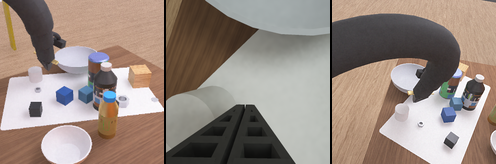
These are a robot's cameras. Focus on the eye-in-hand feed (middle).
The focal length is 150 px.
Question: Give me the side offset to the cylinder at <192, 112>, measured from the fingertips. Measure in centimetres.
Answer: 4.0 to the left

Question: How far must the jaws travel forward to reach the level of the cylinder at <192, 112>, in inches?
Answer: 0.5

